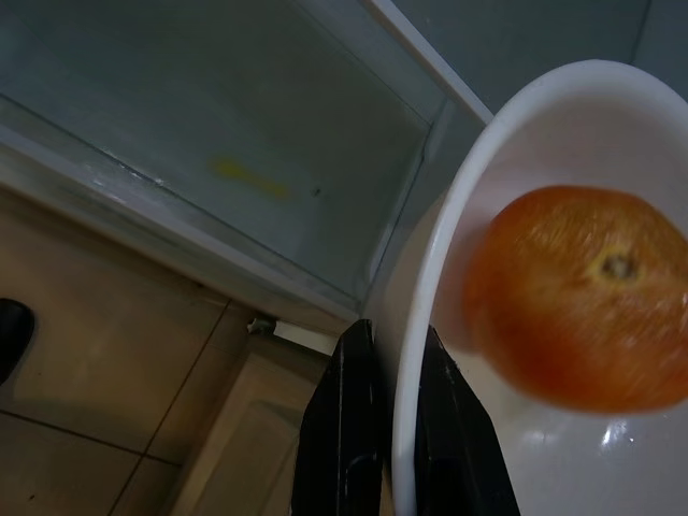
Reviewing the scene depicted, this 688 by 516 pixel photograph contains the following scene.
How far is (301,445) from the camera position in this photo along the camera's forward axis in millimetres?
66

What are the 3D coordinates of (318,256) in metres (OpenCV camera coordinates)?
(-0.025, 0.005, 0.415)

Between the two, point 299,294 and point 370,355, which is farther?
point 299,294

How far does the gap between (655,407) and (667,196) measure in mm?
63

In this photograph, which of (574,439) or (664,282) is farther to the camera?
(574,439)

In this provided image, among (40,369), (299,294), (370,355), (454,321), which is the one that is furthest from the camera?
(40,369)

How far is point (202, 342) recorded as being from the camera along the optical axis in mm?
677

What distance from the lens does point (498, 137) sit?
0.253 feet

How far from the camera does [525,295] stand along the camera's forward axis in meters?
0.106

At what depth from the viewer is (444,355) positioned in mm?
80

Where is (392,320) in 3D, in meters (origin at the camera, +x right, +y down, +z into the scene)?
(0.009, 0.012, 0.077)

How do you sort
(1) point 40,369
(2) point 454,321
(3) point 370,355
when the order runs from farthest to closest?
1. (1) point 40,369
2. (2) point 454,321
3. (3) point 370,355

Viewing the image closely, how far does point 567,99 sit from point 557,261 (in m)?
0.038

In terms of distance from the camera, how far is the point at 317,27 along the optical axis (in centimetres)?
41.6

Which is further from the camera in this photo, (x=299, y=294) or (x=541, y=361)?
(x=299, y=294)

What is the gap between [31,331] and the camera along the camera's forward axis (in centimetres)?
56.3

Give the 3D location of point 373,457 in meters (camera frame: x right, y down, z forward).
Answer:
(0.004, 0.031, 0.064)

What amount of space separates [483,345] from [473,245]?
0.094 feet

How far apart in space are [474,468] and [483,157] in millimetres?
50

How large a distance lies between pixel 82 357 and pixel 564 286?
2.165 ft

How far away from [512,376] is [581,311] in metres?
0.028

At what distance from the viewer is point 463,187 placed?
0.237 feet

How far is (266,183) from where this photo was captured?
38.9cm
